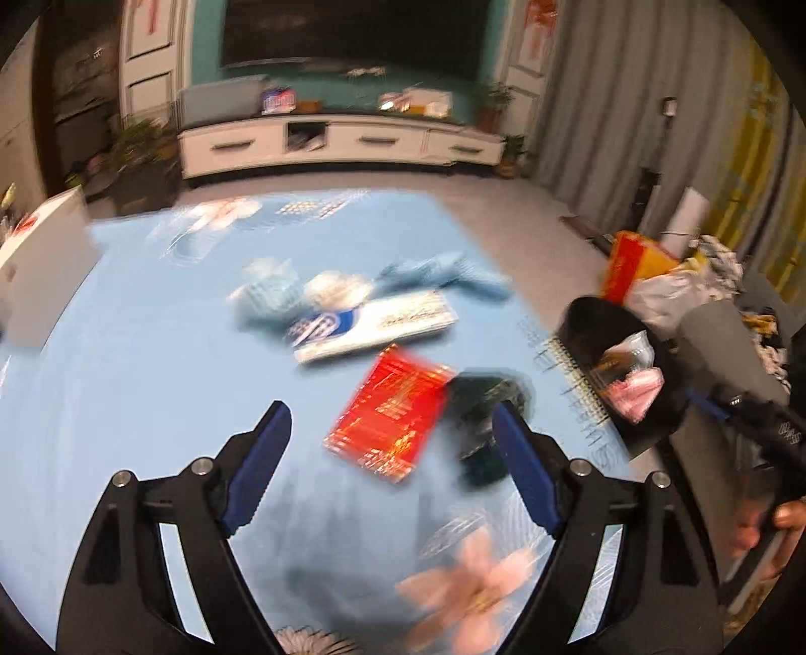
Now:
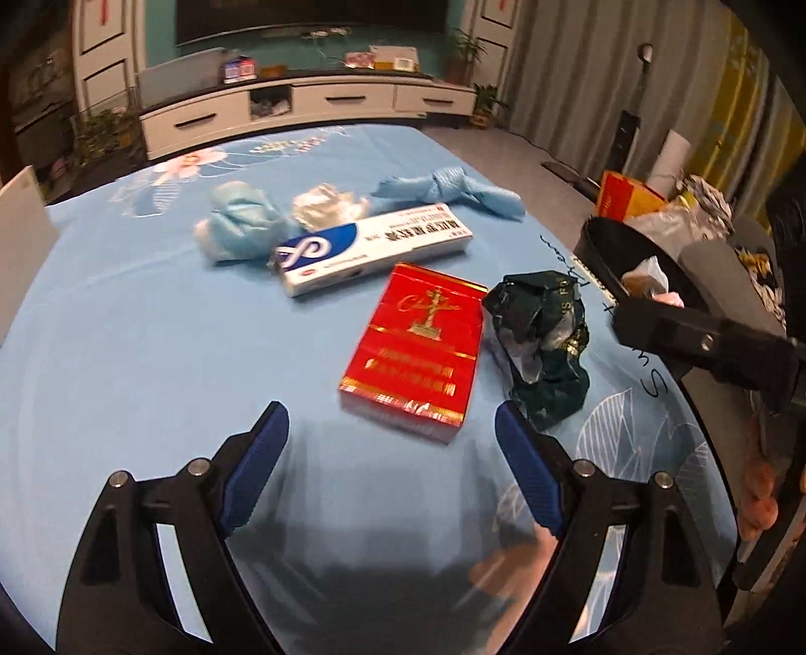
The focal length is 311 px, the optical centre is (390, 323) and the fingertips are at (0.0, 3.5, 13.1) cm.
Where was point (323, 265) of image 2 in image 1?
[328, 344]
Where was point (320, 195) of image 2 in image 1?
[332, 281]
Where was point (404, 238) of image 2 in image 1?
[396, 324]
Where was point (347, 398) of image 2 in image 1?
[330, 449]
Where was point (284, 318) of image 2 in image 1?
[294, 379]
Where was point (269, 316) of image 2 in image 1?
[281, 377]
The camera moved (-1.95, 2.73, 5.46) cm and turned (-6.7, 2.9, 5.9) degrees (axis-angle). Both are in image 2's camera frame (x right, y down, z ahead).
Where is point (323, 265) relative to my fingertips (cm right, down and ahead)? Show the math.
Match in image 1: (328, 344)
Lens distortion: small
With the camera's turn undone = (328, 344) rotated by (6.7, -2.9, -5.9) degrees = (312, 315)
Parallax in y = 315 - 265 = 50 px
Pixels from centre = 315 - 323 = -8 px
Depth = (focal length * move down - pixels from centre * move ahead) / parallax = (311 * 2.73 - (-8) * 5.46) / 50 = (849.03 - (-43.68)) / 50 = 892.71 / 50 = 17.9 cm
Right of the camera ~ -4.0 cm
Down from the camera ~ -3.4 cm
From the fingertips = (right, down, depth) - fingertips = (-4.0, -3.4, 17.9) - (0.0, 3.5, 13.1) = (-4.0, -6.9, 4.8) cm
Between the fingers? no
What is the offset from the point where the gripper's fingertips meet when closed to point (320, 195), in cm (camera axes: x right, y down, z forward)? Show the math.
Match in image 1: (332, 281)
Lens distortion: too large to triangulate
Depth ~ 19.9 cm
Right of the camera ~ -4.8 cm
Down from the camera ~ -8.9 cm
From the fingertips = (right, down, depth) - fingertips = (-4.8, -8.9, 19.9) - (0.0, 3.5, 13.1) = (-4.8, -12.4, 6.8) cm
Between the fingers? no
